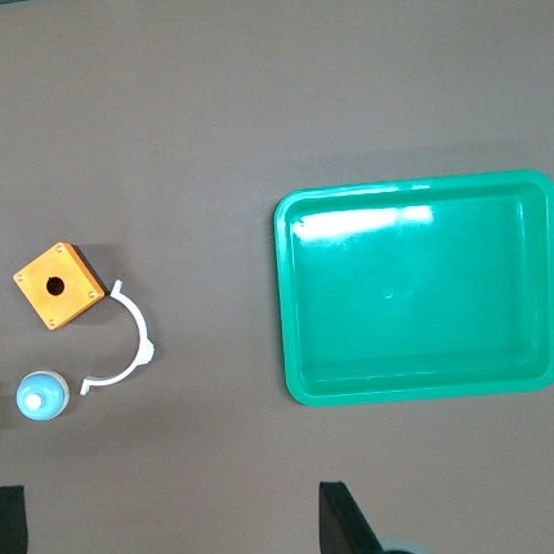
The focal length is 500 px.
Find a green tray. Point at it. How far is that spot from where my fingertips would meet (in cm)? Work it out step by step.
Where the fingertips would meet: pixel (172, 492), depth: about 16.4 cm
Green tray: pixel (421, 290), depth: about 62.0 cm
Forward = object depth - fingertip depth = 62.0 - 16.4 = 45.6 cm
Right of the fingertips: about 28.1 cm
Down from the fingertips: about -8.6 cm
Total distance = sqrt(forward^2 + right^2 + down^2) = sqrt(45.6^2 + 28.1^2 + (-8.6)^2) = 54.2 cm
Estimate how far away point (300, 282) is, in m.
0.626
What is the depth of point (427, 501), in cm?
64.2
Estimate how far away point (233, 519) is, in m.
0.655
